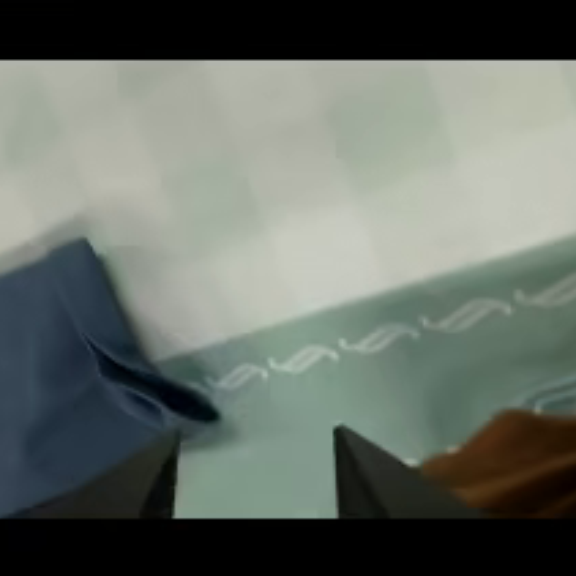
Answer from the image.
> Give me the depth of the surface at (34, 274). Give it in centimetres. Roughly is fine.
32 centimetres
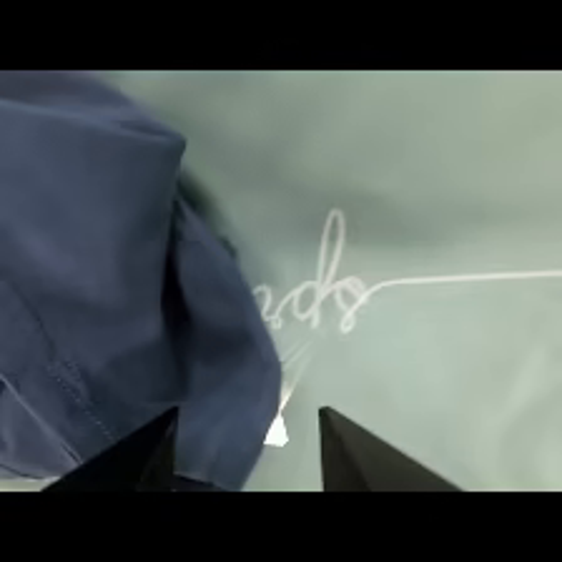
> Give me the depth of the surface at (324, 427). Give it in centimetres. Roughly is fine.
18 centimetres
